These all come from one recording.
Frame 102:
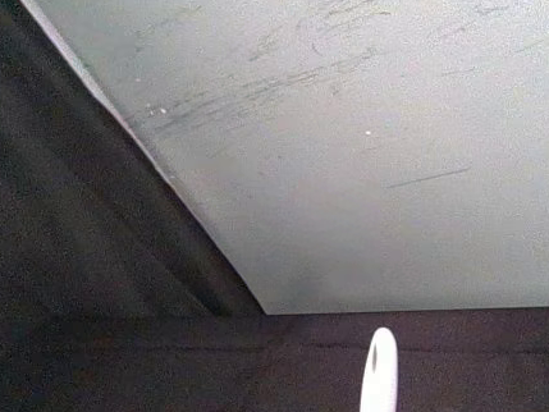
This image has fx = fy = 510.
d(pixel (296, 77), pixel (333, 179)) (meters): 0.170
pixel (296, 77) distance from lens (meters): 0.704
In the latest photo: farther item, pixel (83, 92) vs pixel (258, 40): pixel (83, 92)
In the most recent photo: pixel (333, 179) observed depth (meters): 0.786
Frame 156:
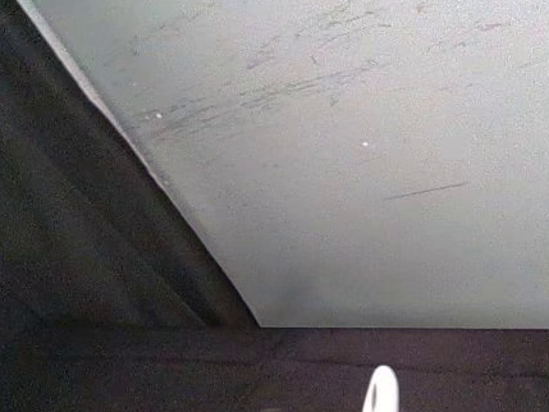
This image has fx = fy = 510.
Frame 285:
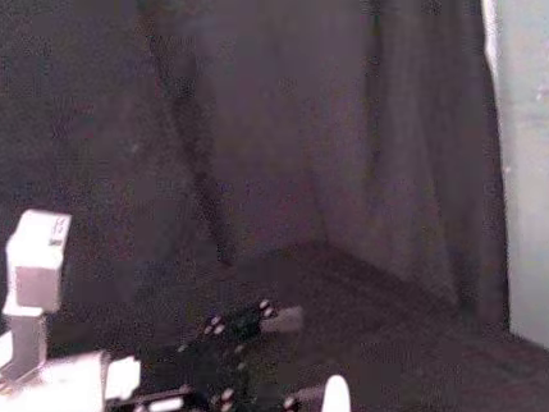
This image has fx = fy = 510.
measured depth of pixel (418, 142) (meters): 0.855
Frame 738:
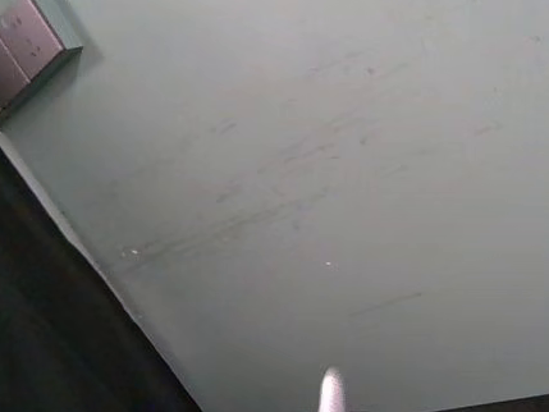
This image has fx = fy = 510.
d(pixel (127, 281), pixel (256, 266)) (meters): 0.278
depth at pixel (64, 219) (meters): 0.921
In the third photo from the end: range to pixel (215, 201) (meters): 0.919
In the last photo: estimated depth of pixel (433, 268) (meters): 0.679
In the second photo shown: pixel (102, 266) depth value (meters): 0.943
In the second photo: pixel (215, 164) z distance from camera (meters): 0.860
